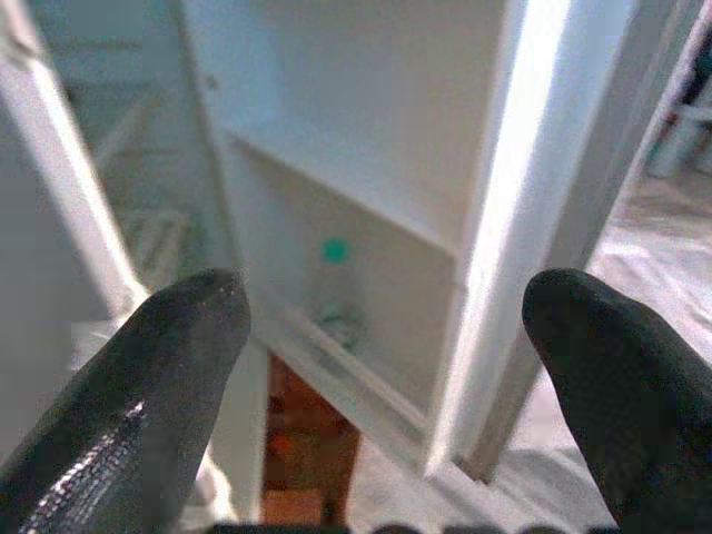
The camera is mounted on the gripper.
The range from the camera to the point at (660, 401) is 63 millimetres.
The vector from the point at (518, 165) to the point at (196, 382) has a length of 277 millimetres.
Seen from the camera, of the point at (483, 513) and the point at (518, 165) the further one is the point at (483, 513).
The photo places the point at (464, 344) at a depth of 386 millimetres.
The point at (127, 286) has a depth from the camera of 187 millimetres.
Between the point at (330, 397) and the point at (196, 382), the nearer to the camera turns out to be the point at (196, 382).
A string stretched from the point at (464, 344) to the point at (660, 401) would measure 330 millimetres.
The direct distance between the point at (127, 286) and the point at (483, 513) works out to 790 millimetres.
